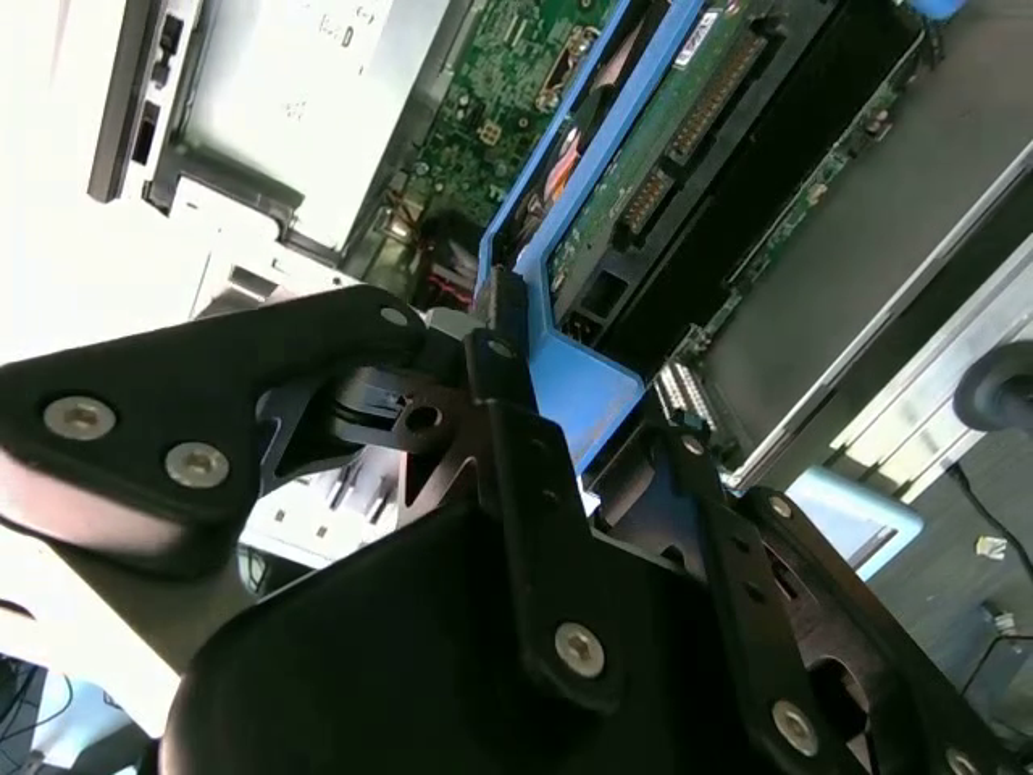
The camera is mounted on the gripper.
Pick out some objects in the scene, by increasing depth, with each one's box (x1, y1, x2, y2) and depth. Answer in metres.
- green circuit board: [549, 0, 763, 295]; 0.122 m
- green circuit board: [400, 0, 613, 226]; 0.380 m
- green circuit board: [681, 37, 925, 355]; 0.387 m
- black round knob: [954, 341, 1033, 431]; 0.501 m

